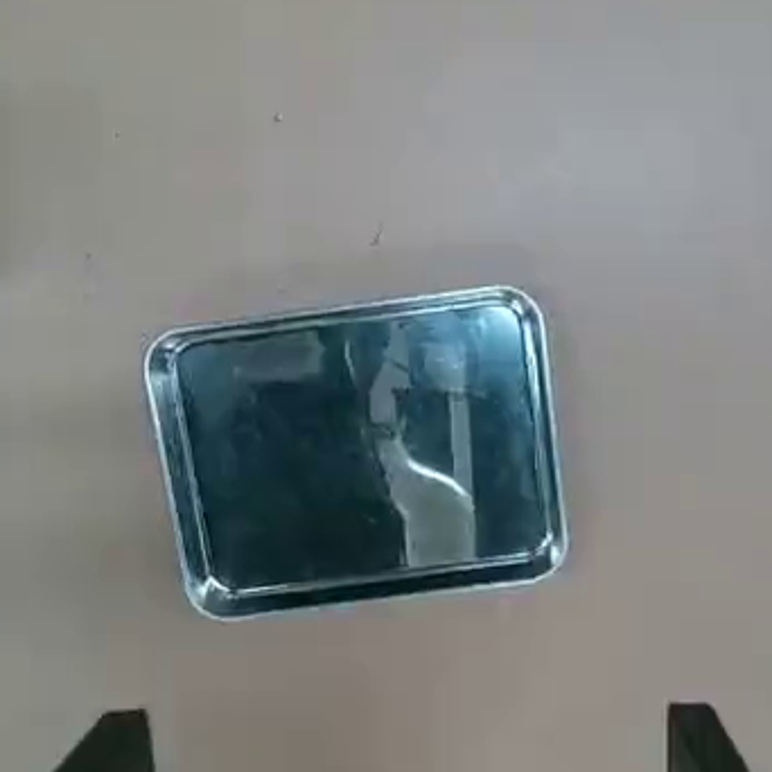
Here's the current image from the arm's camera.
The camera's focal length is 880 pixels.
**Locate the tray with one point.**
column 353, row 445

